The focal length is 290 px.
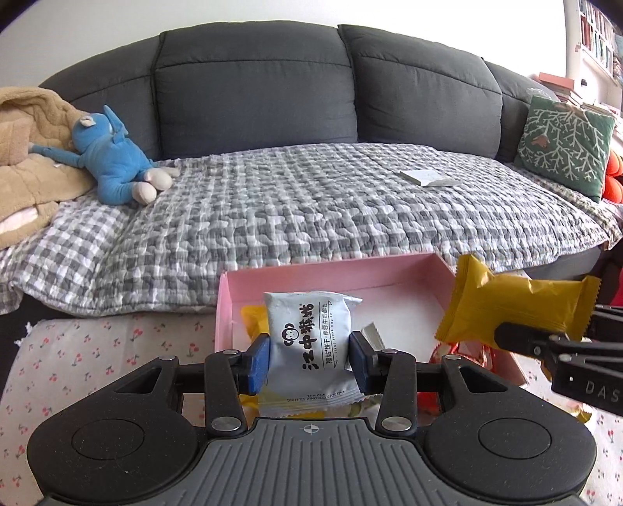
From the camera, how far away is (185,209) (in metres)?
0.405

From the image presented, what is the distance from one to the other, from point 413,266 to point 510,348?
0.634 ft

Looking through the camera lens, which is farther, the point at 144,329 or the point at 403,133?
the point at 403,133

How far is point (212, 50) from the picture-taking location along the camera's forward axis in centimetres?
60.9

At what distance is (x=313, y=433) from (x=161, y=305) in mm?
291

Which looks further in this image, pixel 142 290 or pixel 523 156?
pixel 523 156

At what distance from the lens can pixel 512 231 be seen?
399 mm

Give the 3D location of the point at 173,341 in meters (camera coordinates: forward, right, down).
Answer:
(0.284, -0.151, 0.079)

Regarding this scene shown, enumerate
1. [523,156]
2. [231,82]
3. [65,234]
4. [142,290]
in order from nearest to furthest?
1. [142,290]
2. [65,234]
3. [231,82]
4. [523,156]

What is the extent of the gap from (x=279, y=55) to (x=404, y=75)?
37.7 centimetres

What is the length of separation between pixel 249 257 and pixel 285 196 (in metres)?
0.137

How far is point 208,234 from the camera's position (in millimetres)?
349

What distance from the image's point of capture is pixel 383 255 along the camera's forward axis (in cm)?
32.1

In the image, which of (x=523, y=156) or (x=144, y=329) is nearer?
(x=144, y=329)

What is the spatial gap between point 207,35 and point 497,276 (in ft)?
3.034

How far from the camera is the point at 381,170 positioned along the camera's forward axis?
54.0 cm

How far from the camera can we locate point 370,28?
0.723m

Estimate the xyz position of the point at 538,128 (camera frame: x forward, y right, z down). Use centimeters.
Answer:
(73.2, 83.4, -51.7)

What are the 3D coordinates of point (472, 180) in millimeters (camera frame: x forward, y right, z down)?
(526, 338, -187)

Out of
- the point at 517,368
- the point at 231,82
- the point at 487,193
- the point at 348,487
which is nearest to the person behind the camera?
the point at 348,487

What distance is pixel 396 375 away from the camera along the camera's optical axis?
84 mm

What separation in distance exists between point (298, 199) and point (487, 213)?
12.00 inches

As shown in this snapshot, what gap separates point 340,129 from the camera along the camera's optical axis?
0.756 m
